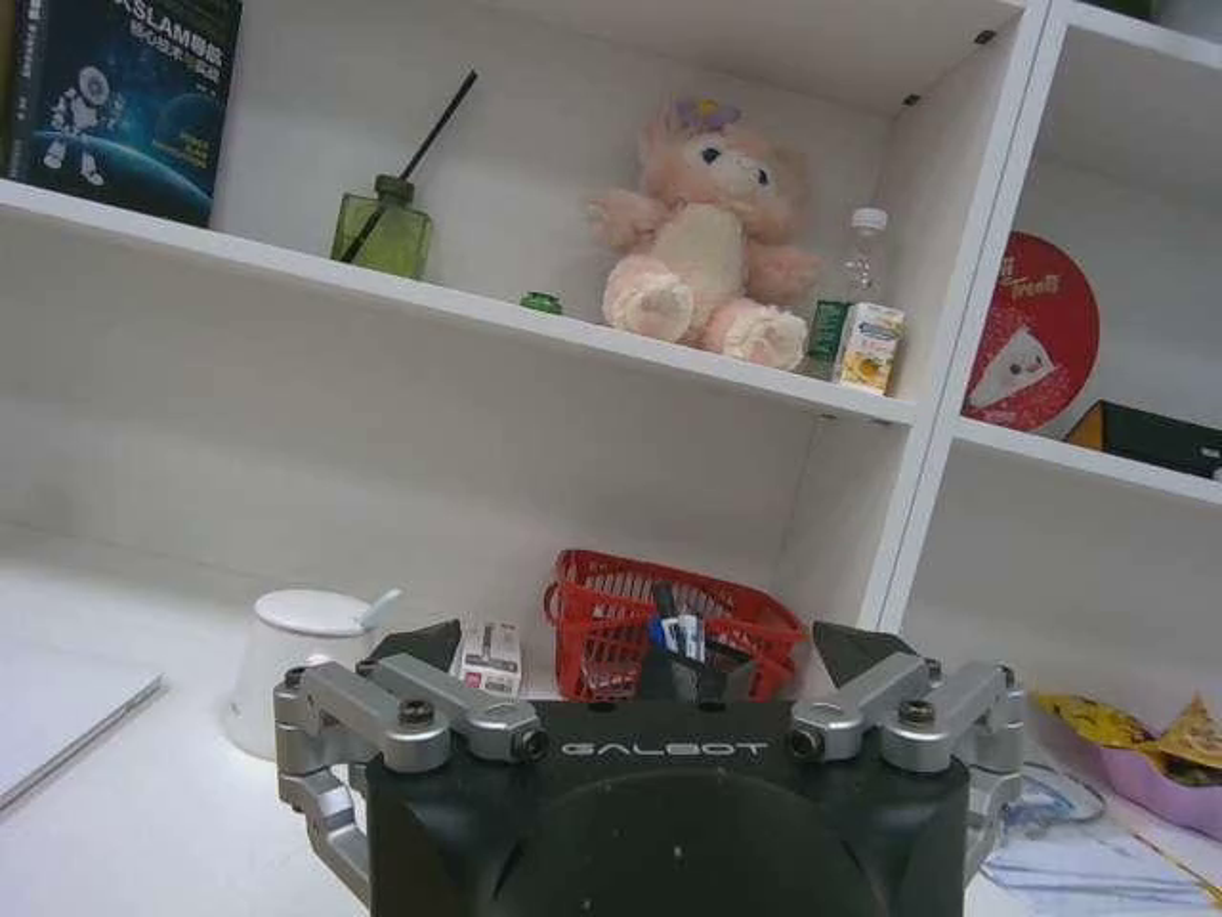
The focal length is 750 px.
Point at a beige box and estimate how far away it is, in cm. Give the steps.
Pixel: (875, 325)
Opposite edges: (843, 340), (895, 354)
Apparent size = sqrt((895 - 843)**2 + (354 - 340)**2) = 54 px
Real size ~ 4.5 cm
Depth = focal length * real size / apparent size = 750 * 4.5 / 54 = 62.5 cm
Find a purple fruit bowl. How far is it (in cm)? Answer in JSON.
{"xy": [1190, 807], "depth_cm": 72.5}
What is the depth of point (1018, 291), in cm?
75.7
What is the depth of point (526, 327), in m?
0.579
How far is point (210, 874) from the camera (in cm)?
37.3
